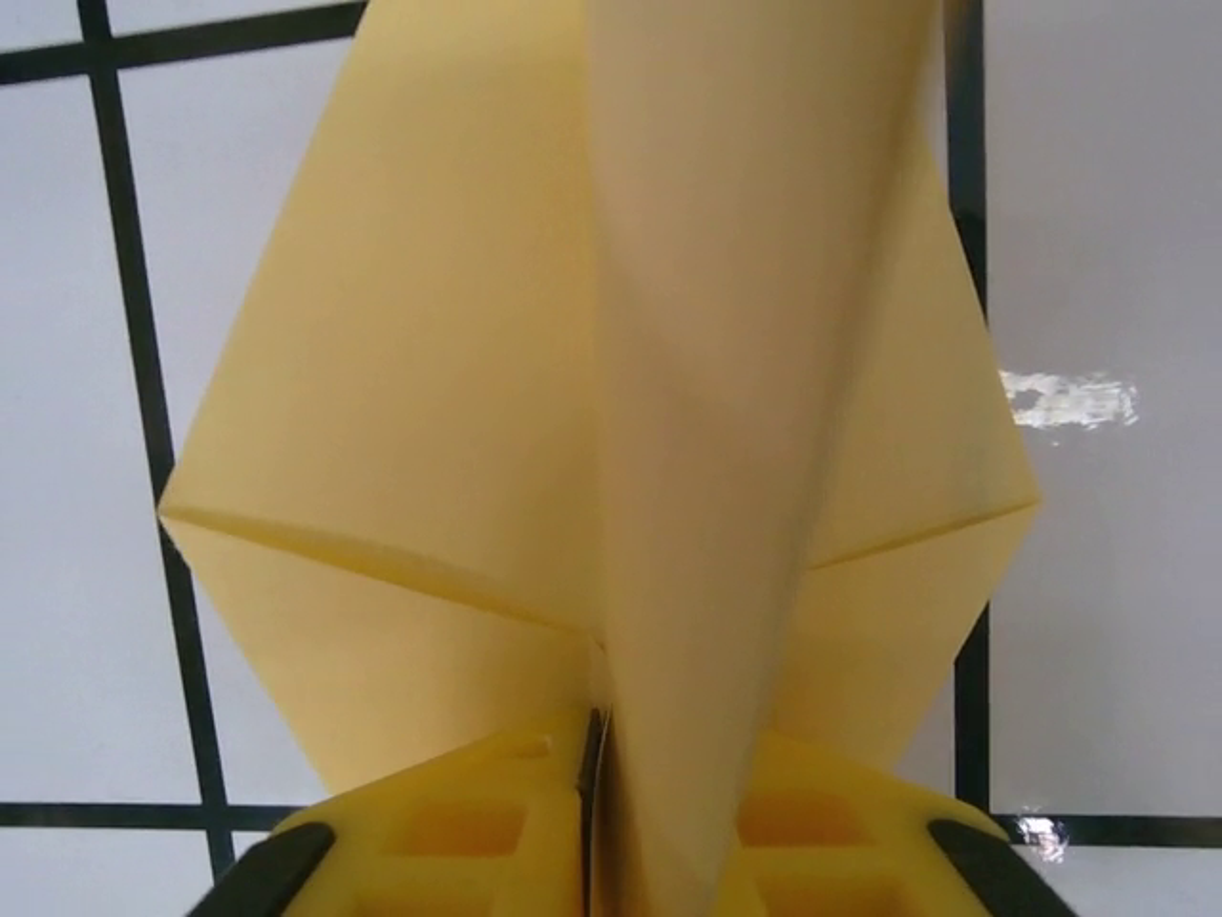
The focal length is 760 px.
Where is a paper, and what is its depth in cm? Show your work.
Pixel: (604, 400)
Endpoints: (269, 243), (1006, 554)
Size in pixels = √((1006 - 269)² + (554 - 243)²) = 800 px
Real size ≈ 9.3 cm
Depth = focal length × real size / size in pixels = 760 × 9.3 / 800 = 8.8 cm
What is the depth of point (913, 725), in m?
0.089
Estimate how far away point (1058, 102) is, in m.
0.078
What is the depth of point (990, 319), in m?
0.082
